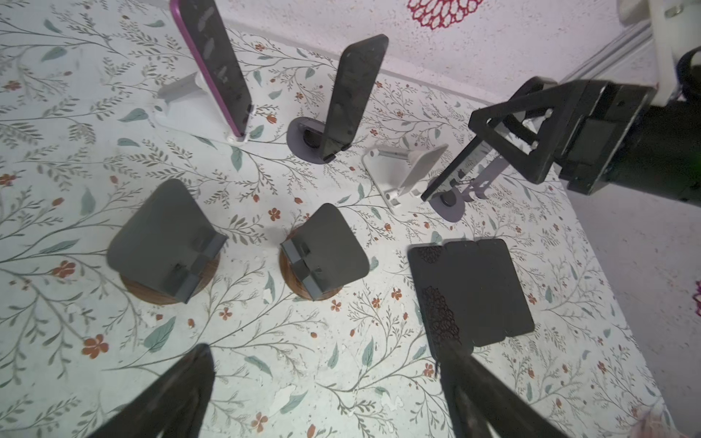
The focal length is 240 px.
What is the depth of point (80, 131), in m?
0.282
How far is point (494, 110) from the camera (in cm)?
20.9
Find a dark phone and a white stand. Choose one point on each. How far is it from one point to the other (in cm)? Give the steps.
Dark phone: at (361, 58), depth ≈ 24.8 cm
White stand: at (398, 168), depth ≈ 42.4 cm
Difference across the image ≈ 11.1 cm
Depth difference = 42.4 - 24.8 = 17.6 cm
Straight-line distance = √(difference across the image² + depth difference²) = √(11.1² + 17.6²) = 20.8 cm
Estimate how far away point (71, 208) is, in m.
0.252
